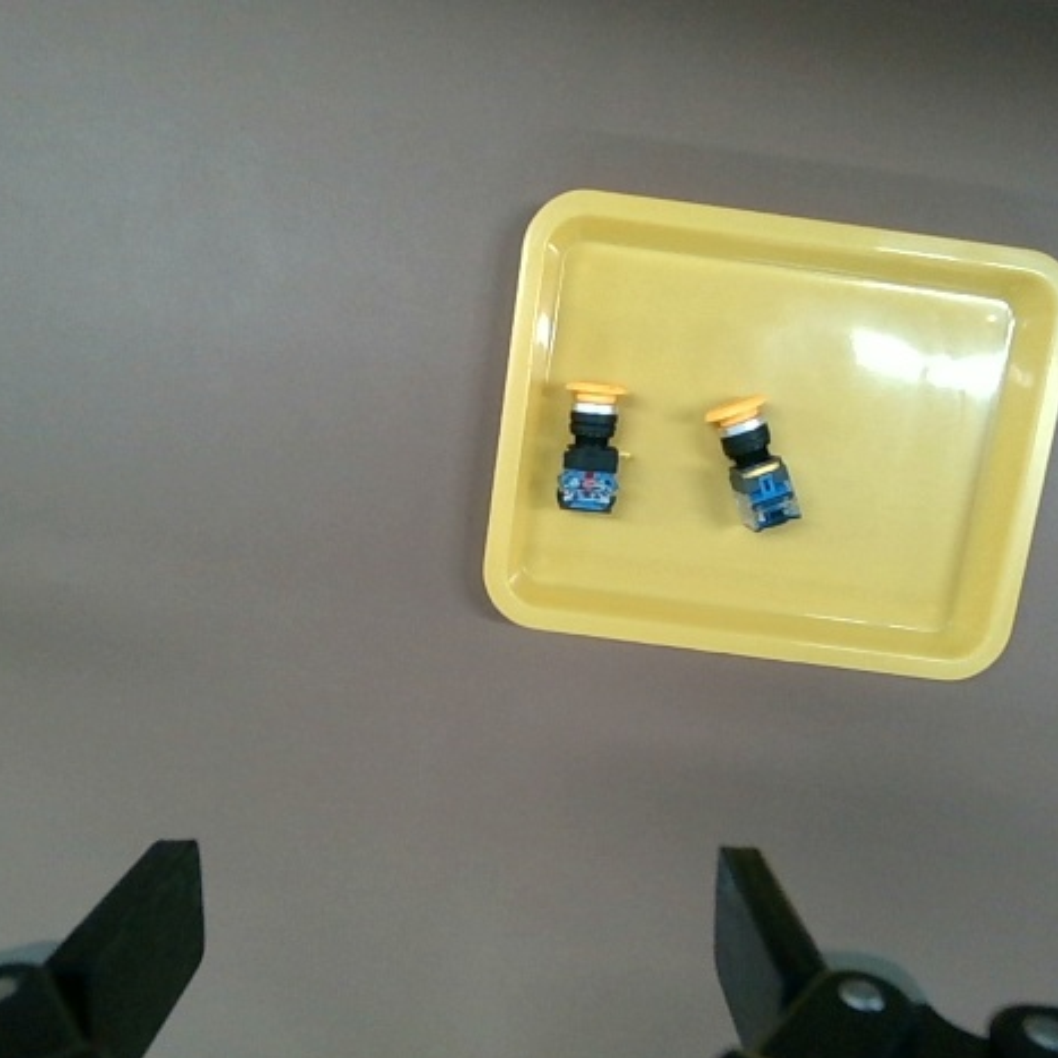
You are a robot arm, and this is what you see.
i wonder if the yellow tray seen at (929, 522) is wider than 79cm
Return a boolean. False
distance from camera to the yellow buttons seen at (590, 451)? 0.531m.
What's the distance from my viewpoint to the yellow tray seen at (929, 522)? 0.562m.
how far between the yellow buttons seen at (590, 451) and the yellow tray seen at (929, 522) 0.227m.
